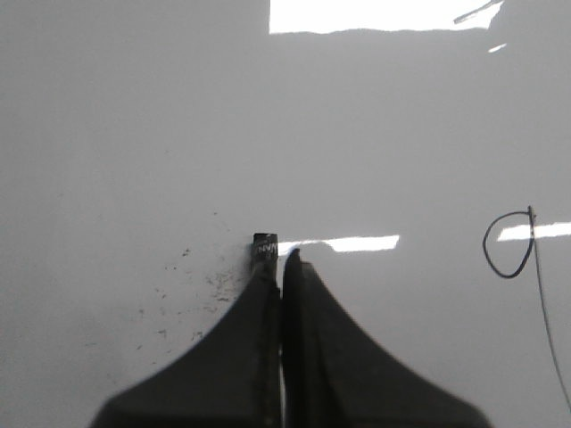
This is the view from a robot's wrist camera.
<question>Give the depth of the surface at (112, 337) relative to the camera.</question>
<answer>Looks like 358 millimetres.</answer>
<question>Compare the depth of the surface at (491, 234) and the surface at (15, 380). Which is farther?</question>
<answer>It's the surface at (491, 234).</answer>
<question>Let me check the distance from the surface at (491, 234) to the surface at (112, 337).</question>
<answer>It comes to 344 millimetres.</answer>
